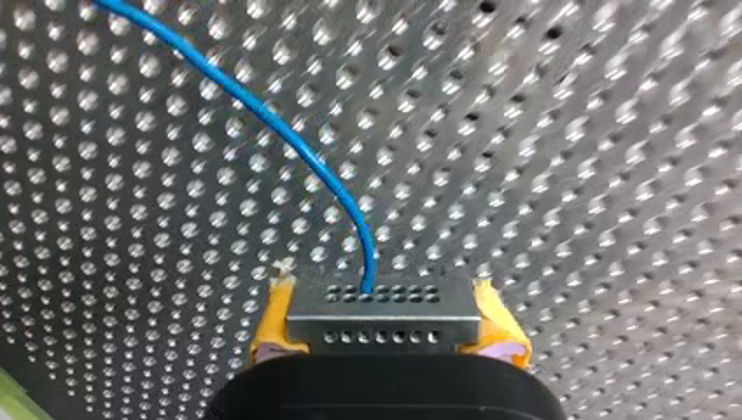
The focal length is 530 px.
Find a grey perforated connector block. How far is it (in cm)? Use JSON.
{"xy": [415, 317], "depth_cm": 10.7}
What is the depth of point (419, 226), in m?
0.267
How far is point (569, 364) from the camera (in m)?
0.306
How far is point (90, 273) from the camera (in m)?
0.322
